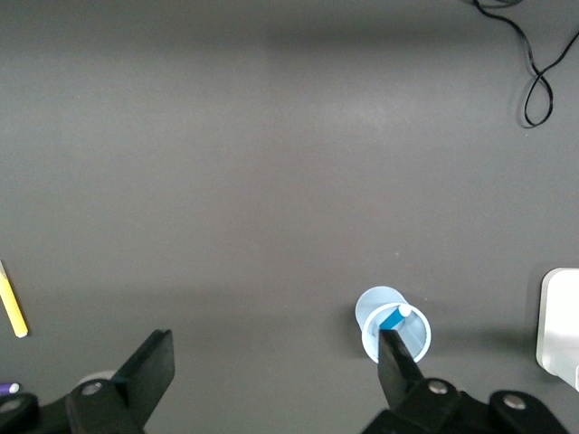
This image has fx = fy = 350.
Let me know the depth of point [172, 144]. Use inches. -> 21.2 in
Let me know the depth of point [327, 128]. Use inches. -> 20.8 in
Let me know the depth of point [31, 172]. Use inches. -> 21.7 in
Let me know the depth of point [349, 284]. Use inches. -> 21.8 in
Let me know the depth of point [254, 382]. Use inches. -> 22.7 in
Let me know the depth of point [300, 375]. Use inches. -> 22.5 in
